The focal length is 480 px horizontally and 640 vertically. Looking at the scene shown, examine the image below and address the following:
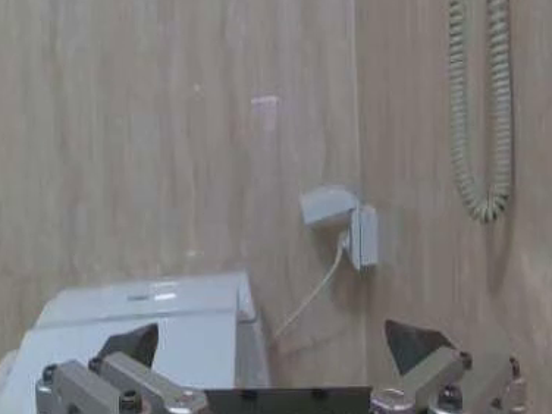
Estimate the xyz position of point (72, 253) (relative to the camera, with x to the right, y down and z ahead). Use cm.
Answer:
(-43.9, 7.5, 101.4)

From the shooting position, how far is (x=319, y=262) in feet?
3.467

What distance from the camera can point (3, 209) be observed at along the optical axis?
1002 millimetres

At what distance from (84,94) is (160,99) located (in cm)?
16.4

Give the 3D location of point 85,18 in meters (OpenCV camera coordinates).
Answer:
(-0.405, -0.303, 0.991)

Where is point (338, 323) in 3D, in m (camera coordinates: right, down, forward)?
(0.140, 0.194, 1.074)

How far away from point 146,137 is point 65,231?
232 mm

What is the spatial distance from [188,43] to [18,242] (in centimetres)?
49.1

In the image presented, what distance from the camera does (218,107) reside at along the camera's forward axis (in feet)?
3.350

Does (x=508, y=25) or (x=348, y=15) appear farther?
(x=348, y=15)

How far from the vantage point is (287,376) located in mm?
1079

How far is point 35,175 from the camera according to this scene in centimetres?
100.2

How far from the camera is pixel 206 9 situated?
100.4 cm

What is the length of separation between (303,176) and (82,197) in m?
0.478

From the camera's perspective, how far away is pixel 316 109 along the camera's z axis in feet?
3.373

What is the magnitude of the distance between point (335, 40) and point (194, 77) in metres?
0.308

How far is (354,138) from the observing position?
3.397 ft

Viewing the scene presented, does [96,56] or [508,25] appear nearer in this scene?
[508,25]

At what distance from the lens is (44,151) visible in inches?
39.34

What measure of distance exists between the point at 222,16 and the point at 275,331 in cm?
52.8

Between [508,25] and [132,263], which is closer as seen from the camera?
[508,25]
